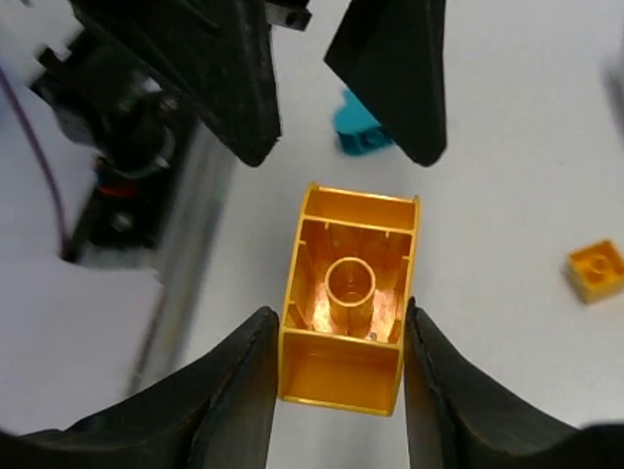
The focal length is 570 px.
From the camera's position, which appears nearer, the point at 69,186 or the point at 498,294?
the point at 498,294

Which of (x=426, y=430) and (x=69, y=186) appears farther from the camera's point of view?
(x=69, y=186)

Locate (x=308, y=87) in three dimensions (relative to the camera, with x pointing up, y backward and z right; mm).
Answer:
(151, -588, -2)

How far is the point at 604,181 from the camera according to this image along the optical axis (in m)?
0.42

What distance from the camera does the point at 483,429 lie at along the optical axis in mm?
69

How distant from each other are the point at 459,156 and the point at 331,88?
16.5cm

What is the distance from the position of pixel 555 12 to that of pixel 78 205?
1.676 feet

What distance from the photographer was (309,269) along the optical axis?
0.515 ft

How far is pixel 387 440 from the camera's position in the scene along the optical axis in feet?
1.20

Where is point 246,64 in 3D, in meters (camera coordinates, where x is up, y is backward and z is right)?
(0.045, -0.153, -0.017)

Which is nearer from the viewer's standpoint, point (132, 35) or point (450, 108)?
point (132, 35)

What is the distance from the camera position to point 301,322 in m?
0.15

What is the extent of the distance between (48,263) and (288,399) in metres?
0.47

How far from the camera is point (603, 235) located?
393 millimetres

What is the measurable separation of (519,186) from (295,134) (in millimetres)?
222

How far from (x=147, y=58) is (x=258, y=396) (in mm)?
111

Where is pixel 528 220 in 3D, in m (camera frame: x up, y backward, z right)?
(0.011, -0.420, 0.167)

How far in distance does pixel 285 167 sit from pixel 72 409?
27.0 cm

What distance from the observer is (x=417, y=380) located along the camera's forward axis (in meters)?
0.10

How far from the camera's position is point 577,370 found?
348mm

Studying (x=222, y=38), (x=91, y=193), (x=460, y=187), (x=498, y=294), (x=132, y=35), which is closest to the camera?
(x=222, y=38)

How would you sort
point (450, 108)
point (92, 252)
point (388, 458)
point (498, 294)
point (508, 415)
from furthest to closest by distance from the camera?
point (92, 252) > point (450, 108) > point (498, 294) > point (388, 458) > point (508, 415)

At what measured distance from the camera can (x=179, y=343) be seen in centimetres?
46.3
